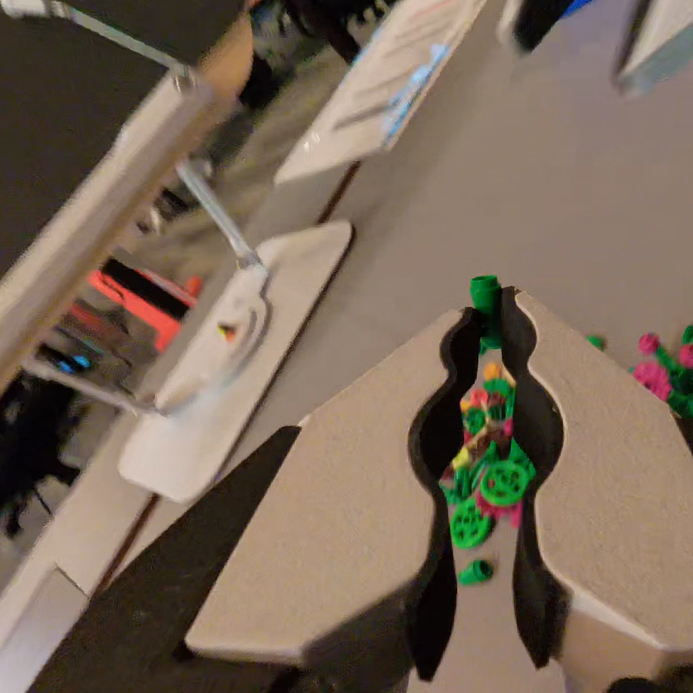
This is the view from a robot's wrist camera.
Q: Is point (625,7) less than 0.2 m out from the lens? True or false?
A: false
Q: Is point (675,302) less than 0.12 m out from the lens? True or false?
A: false
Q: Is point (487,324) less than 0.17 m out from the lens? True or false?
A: true
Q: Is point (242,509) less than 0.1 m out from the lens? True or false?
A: true
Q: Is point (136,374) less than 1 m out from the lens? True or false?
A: false
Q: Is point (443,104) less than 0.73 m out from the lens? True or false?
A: true
